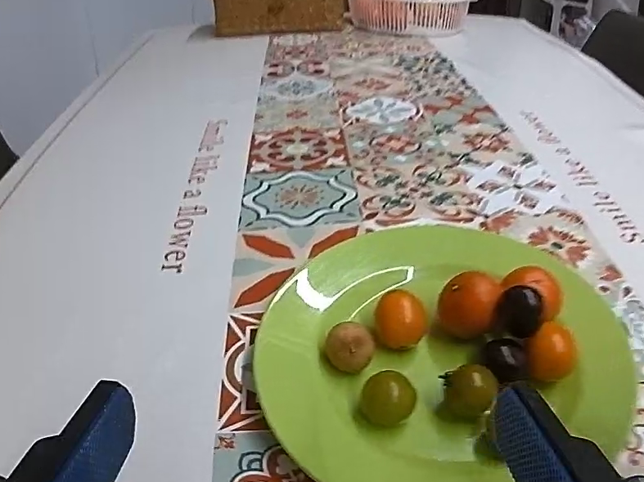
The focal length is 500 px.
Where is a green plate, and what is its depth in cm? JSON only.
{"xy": [417, 475], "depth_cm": 21.3}
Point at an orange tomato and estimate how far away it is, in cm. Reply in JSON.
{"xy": [399, 313], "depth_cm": 27.5}
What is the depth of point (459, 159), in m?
0.47
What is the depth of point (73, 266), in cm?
36.5
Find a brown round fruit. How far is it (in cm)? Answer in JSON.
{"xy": [349, 345], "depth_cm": 25.9}
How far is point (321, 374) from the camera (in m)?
0.26
